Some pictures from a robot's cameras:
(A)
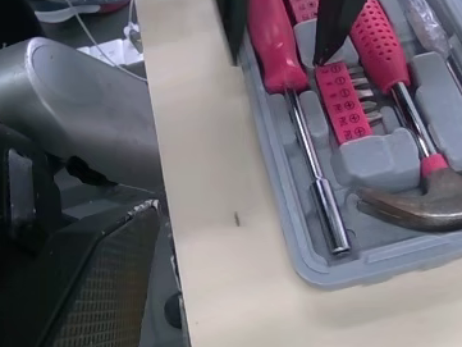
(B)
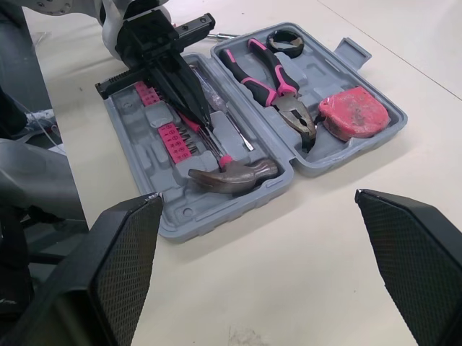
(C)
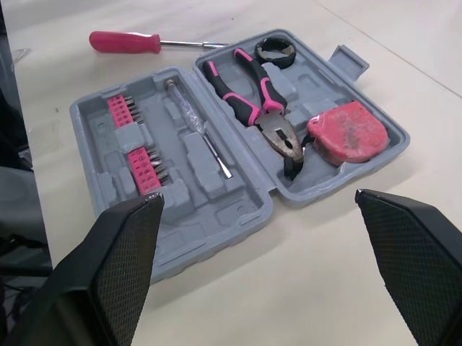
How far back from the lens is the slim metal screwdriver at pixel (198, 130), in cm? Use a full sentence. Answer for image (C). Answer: The slim metal screwdriver at pixel (198, 130) appears at a camera distance of 25.7 centimeters.
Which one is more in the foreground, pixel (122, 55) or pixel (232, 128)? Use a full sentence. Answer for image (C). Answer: Pixel (122, 55) and pixel (232, 128) differ in depth, and the closer of them is pixel (232, 128).
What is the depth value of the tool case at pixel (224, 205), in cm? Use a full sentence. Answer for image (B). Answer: The depth of the tool case at pixel (224, 205) is 22.0 centimeters.
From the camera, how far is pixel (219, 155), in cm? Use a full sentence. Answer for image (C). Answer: The estimated depth of pixel (219, 155) from the camera is 24.1 centimeters.
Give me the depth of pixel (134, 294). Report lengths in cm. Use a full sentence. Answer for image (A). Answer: The distance between the lens and pixel (134, 294) is 8.8 centimeters.
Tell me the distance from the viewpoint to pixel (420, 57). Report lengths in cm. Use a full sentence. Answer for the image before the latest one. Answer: Measured from the camera, pixel (420, 57) is 36.1 centimeters away.
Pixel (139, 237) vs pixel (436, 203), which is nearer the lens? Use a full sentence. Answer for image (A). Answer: Looking at pixel (139, 237) and pixel (436, 203), what sits nearer the lens is pixel (139, 237).
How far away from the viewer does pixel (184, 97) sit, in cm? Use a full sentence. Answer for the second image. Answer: The distance from the camera to pixel (184, 97) is 25.8 centimeters.
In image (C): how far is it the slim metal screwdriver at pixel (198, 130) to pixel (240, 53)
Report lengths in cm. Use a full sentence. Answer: The actual distance between the slim metal screwdriver at pixel (198, 130) and pixel (240, 53) is close to 10.8 centimeters.
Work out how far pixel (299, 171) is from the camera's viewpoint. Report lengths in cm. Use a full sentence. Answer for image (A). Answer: Pixel (299, 171) lies at roughly 23.5 centimeters from the camera.
